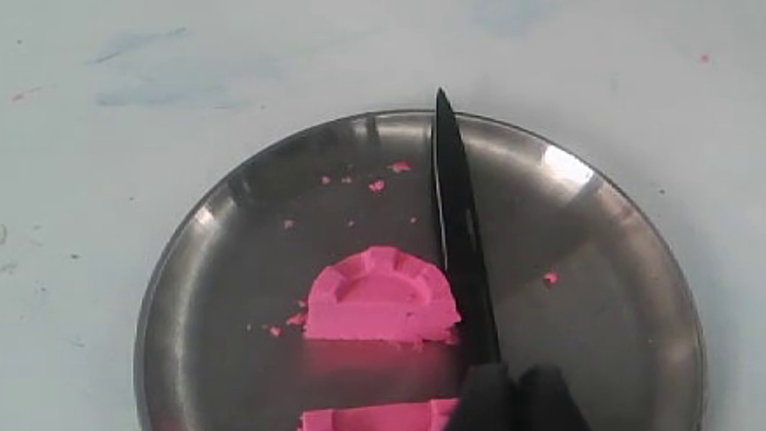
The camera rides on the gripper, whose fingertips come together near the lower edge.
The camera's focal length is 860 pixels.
Please estimate the fingertips' distance from the blade near <460, 233>. (Unit: millimetres) Tell me briefly.
Answer: About 333 mm from the blade near <460, 233>.
Please estimate the fingertips' distance from the plate near <591, 298>. (Unit: millimetres) Tell me briefly.
Answer: About 329 mm from the plate near <591, 298>.
